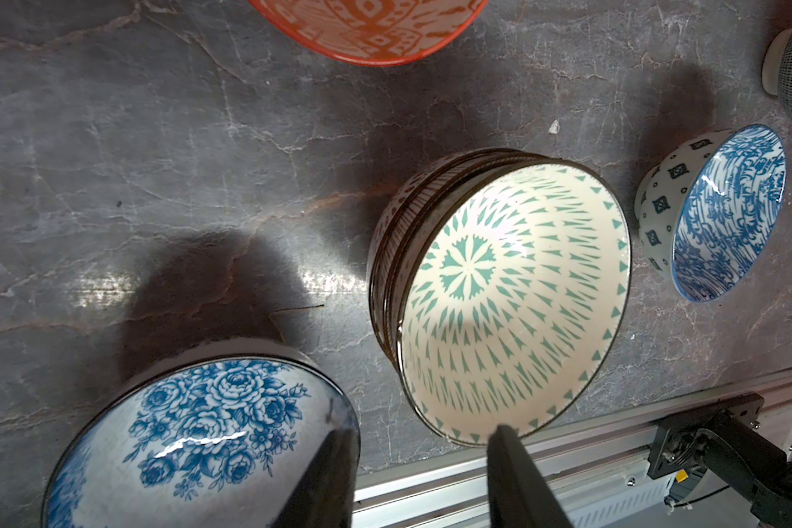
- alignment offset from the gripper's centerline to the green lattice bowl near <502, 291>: Right by 4.5 centimeters / down by 4.4 centimeters
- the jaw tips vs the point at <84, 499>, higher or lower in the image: Higher
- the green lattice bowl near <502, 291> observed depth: 21.8 centimeters
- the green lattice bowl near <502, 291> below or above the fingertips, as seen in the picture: Above
